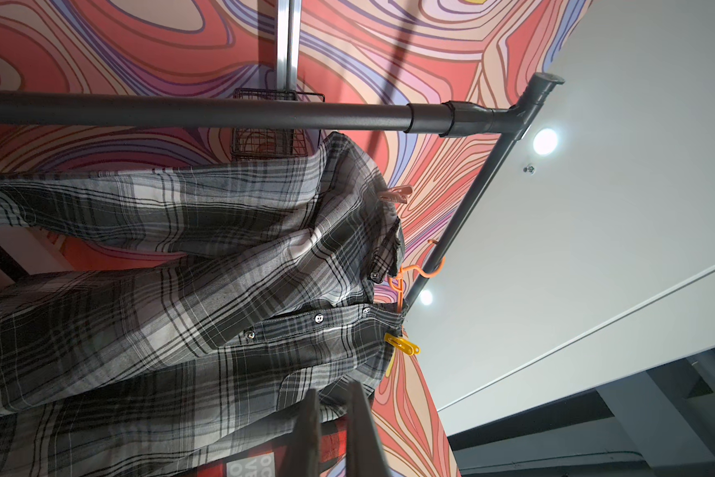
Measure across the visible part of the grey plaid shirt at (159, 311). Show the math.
True span ≈ 33.0 cm
Edge pixels: (143, 171), (179, 471)
Apparent span = sqrt((179 - 143)^2 + (471 - 171)^2) = 302 px
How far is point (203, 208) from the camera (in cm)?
33.7
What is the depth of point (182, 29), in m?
0.364
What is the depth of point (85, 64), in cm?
36.8
